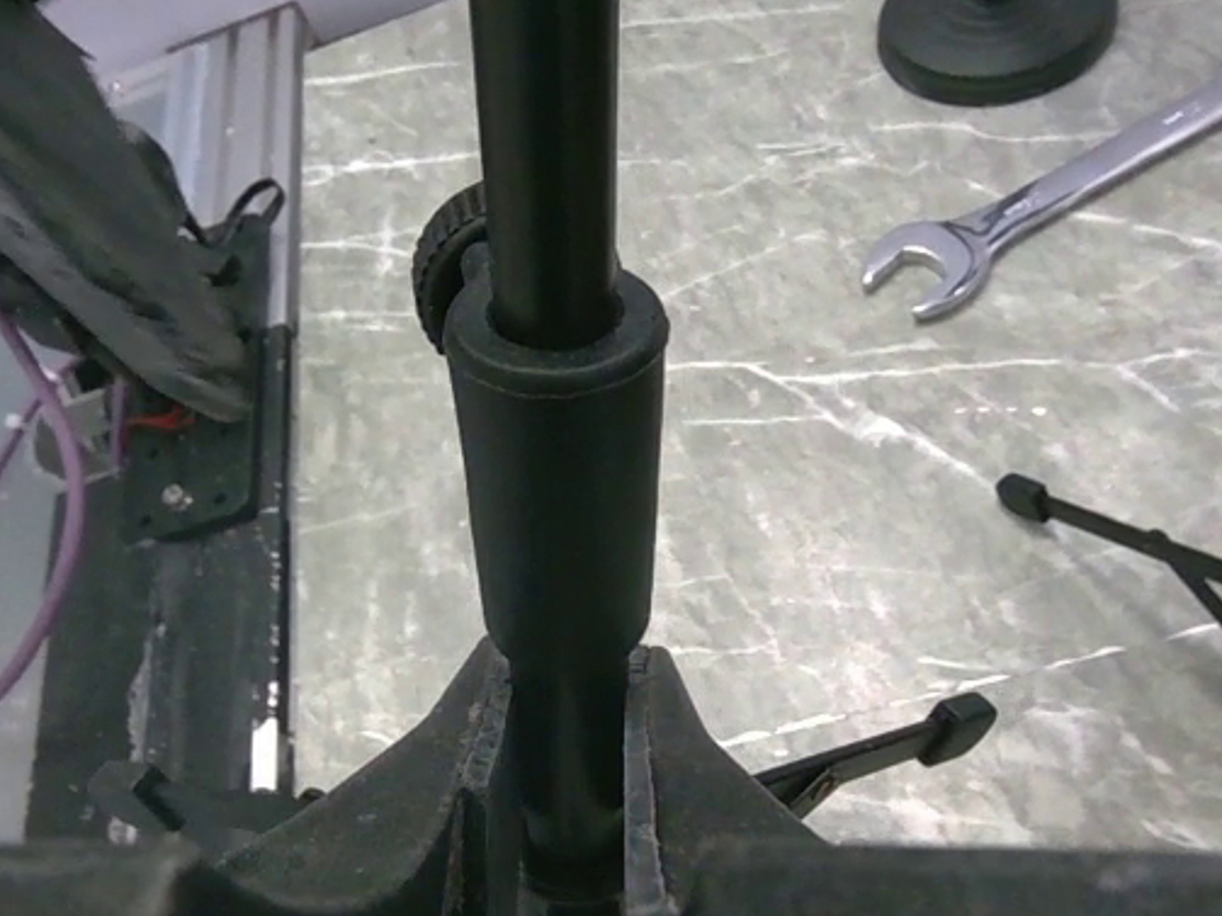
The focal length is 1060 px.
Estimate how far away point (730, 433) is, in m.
0.45
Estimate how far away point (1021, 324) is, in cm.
43.1
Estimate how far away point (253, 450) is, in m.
0.50
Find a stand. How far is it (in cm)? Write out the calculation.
Pixel: (999, 23)
Edge pixels: (880, 31), (1113, 31)
Span in the image = 1113 - 880 = 233 px
Physical span ≈ 10.5 cm
Distance from the camera = focal length × physical span / span in the image = 1060 × 10.5 / 233 = 47.8 cm
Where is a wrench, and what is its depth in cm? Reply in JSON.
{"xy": [955, 246], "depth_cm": 45.0}
